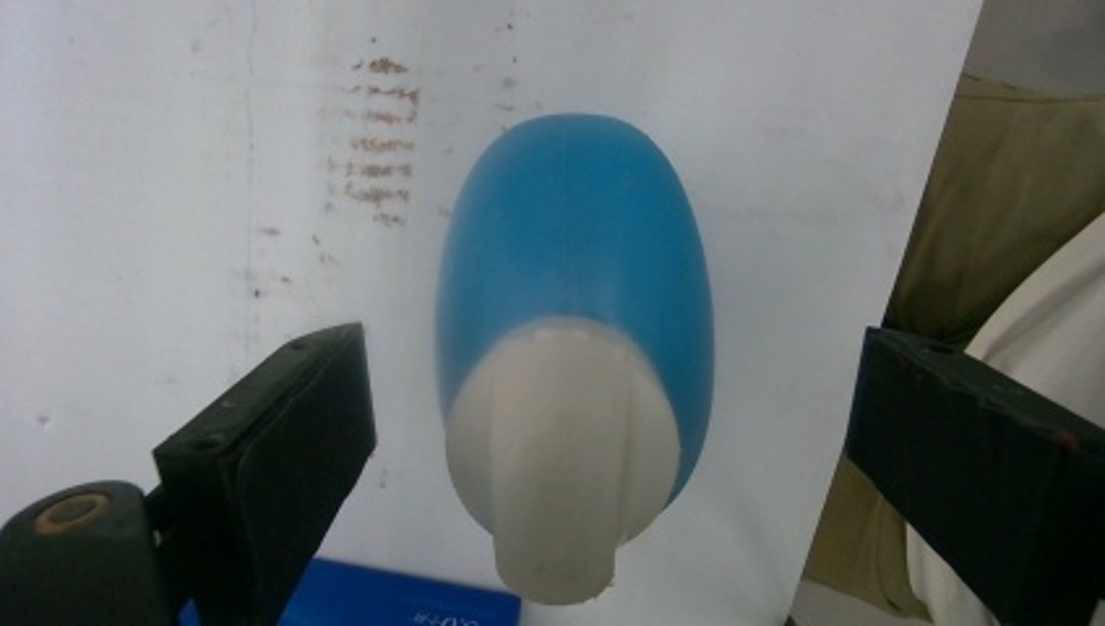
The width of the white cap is 0.029 metres.
